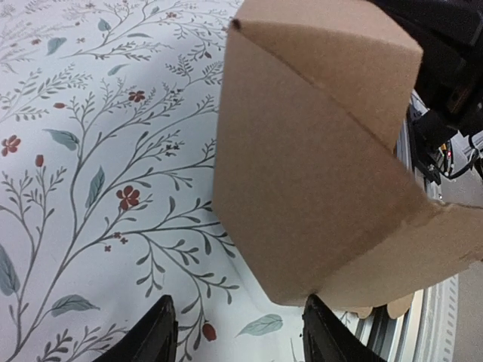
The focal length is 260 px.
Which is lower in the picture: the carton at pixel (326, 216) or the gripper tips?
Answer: the gripper tips
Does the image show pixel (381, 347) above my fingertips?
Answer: no
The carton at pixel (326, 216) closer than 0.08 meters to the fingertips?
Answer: yes
